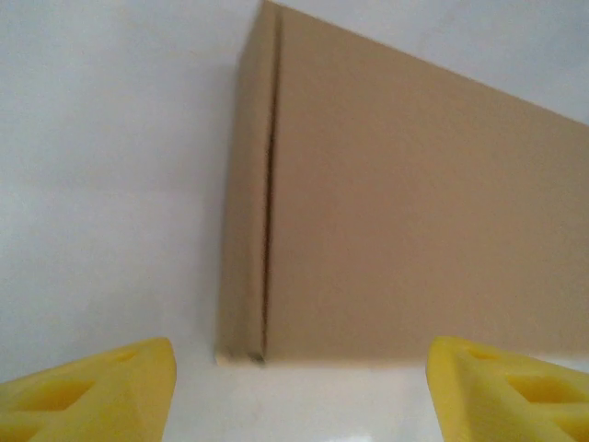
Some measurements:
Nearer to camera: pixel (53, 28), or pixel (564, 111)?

pixel (53, 28)

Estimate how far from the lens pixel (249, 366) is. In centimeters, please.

17.4 cm

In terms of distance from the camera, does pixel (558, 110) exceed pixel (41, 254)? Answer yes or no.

yes

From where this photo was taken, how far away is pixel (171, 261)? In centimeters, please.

17.1 cm

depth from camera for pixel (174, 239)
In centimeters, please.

17.4 cm

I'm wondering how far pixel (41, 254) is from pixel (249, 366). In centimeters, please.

10.4 cm

